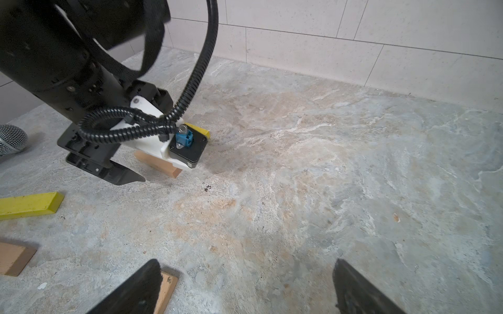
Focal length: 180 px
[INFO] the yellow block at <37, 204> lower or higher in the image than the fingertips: higher
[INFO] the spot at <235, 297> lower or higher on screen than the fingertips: lower
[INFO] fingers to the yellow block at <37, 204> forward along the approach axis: 144 millimeters
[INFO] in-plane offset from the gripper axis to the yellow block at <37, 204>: left 306 millimeters, down 75 millimeters
